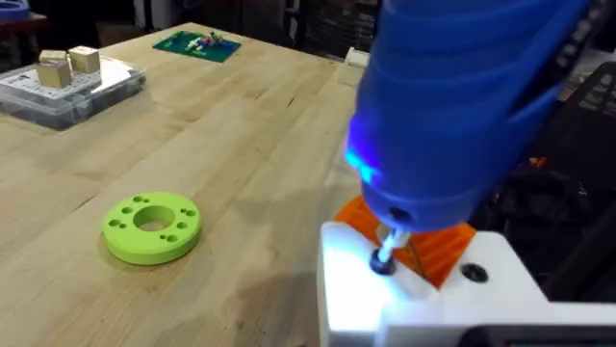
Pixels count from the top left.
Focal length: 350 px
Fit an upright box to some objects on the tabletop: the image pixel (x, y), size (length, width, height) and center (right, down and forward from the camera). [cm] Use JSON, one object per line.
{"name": "lime green plastic disc", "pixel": [145, 228], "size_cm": [8.6, 8.0, 2.1], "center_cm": [-15.1, 5.6, 34.4]}

